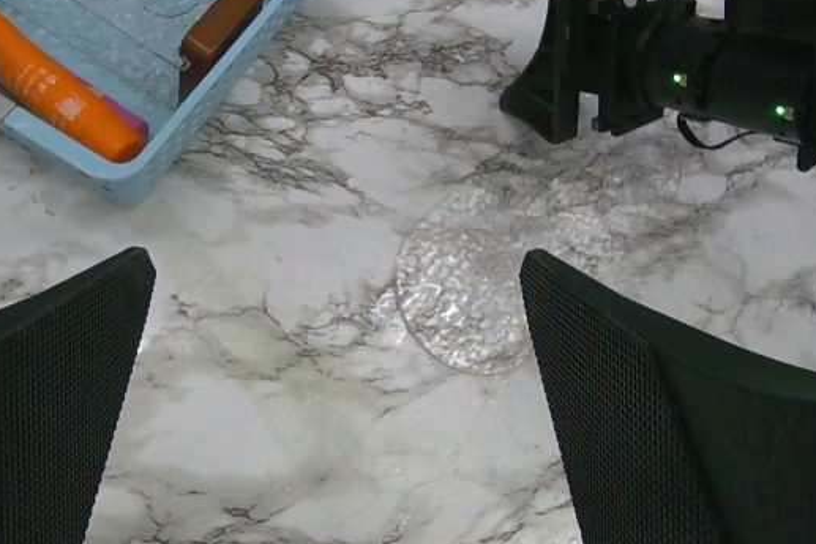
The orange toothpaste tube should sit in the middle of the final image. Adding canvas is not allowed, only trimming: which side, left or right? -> right
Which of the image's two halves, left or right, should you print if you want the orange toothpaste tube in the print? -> left
